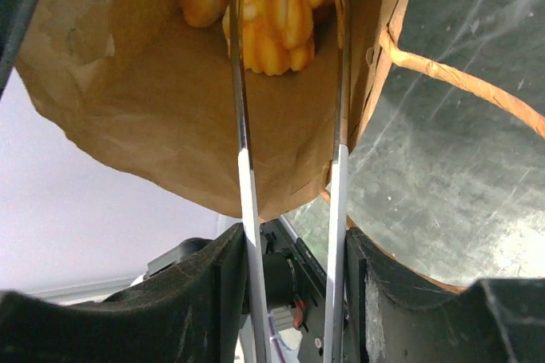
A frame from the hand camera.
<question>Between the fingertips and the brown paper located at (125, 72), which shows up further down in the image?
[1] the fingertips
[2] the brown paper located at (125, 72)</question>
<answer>1</answer>
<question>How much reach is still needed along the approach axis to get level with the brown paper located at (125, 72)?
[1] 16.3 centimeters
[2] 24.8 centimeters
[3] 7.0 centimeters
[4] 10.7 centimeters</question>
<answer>4</answer>
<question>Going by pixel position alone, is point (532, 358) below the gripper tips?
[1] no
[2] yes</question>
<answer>2</answer>
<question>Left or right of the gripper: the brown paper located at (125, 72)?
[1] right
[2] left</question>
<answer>2</answer>
